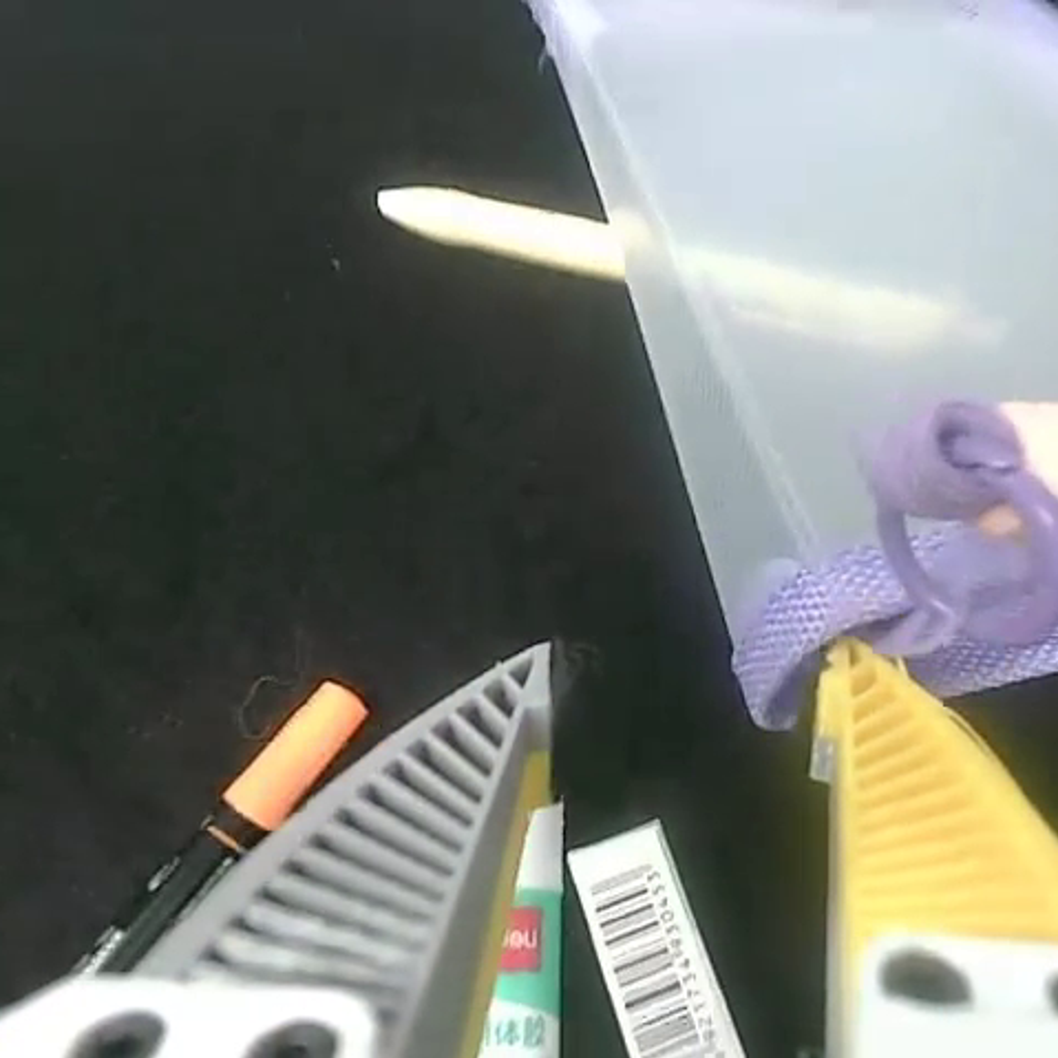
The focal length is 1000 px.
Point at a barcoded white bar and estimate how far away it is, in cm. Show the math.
Location: (663, 992)
Endpoints: (602, 973), (700, 939)
Size in the image = √((700 − 602)² + (973 − 939)²) = 104 px
Real size ≈ 1.5 cm
Depth = focal length × real size / size in the image = 1000 × 1.5 / 104 = 14.4 cm
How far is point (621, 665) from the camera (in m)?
0.19
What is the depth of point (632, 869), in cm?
15.6
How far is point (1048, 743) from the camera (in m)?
0.18
